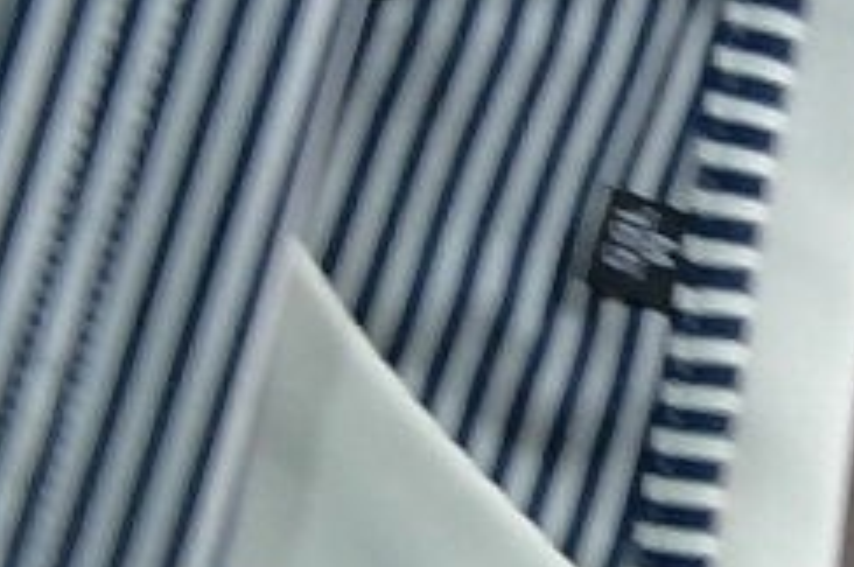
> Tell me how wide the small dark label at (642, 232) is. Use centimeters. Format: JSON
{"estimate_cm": 1.2}
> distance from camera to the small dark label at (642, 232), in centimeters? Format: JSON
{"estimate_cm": 22.7}
